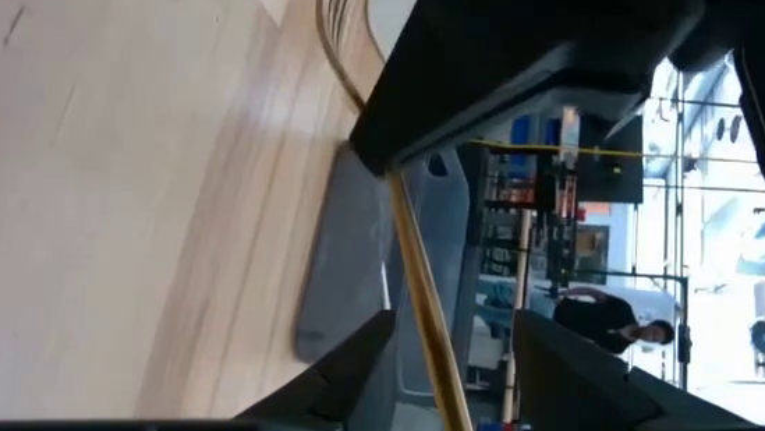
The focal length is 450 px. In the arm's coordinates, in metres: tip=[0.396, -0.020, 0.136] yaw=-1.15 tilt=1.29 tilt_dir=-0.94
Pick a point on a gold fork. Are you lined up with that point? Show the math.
Gold fork: at (429, 322)
Going straight down, the gripper lands at: (426, 321)
Error right in the picture ≈ 0.003 m
Error up in the picture ≈ -0.001 m
Picture right, in the arm's axes = (cos(yaw), sin(yaw)) = (cos(-1.15), sin(-1.15)) = (0.408, -0.913)
Picture up, in the arm's axes = (-sin(yaw), cos(yaw)) = (0.913, 0.408)
Move = error right · picture right + error up · picture up = 0.003 · (0.408, -0.913) + (-0.001) · (0.913, 0.408) = (0.000, -0.003) m
Goal = tip + move = (0.396, -0.020) + (0.000, -0.003) = (0.396, -0.023) m
Distance to move = √(0.000² + (-0.003)²) = 0.003 m
Lined up (within 0.02 m)? 0.003 < 0.02, so yes
